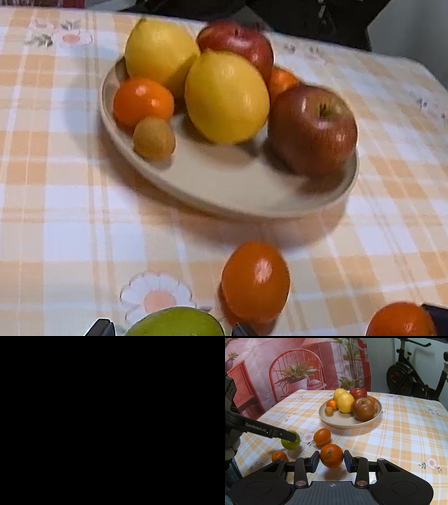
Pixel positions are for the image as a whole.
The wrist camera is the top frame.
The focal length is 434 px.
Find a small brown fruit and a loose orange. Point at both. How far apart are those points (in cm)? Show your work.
Small brown fruit: at (155, 138), depth ~ 26.6 cm
Loose orange: at (255, 282), depth ~ 21.1 cm
Difference in the image plane ~ 9.7 cm
Depth difference = 26.6 - 21.1 = 5.5 cm
Distance = sqrt(difference in the image plane**2 + depth difference**2) = sqrt(9.7**2 + 5.5**2) = 11.2 cm
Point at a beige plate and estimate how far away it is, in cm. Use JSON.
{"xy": [238, 189], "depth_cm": 28.3}
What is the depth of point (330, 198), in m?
0.28
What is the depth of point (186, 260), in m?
0.24
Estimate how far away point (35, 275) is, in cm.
21.8
